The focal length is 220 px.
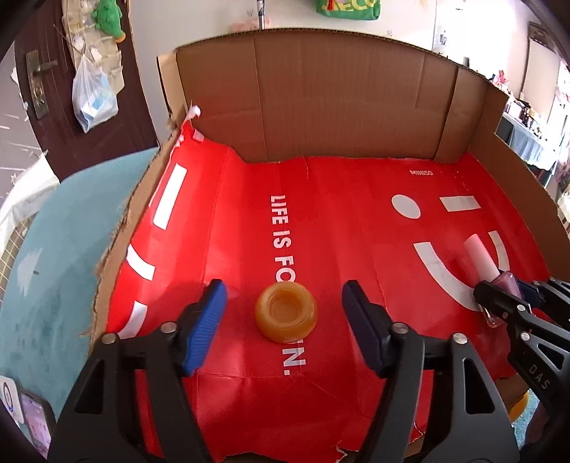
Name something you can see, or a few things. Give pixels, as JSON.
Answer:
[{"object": "translucent plastic bag", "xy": [93, 95]}, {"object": "teal fuzzy cover", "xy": [46, 256]}]

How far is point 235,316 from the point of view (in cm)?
12.2

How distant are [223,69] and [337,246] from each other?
175 mm

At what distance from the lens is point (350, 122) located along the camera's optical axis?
19.7 cm

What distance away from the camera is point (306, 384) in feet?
0.324

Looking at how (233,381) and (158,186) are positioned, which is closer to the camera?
(233,381)

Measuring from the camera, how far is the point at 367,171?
0.702 ft

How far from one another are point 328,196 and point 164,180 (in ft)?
0.441

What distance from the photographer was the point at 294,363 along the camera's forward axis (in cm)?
10.7

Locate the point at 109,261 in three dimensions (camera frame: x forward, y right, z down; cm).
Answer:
(7.7, -7.9, 1.6)

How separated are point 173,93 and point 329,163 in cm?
16.5

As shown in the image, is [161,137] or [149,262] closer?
[149,262]

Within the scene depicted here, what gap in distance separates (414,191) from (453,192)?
0.063 m

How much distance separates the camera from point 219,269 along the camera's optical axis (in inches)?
5.29

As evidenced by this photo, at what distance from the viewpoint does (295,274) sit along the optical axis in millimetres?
144

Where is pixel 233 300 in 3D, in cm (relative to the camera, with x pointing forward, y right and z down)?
(12.9, -3.1, 4.5)

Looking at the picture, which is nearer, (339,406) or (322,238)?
(339,406)

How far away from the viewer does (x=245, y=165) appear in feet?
0.725
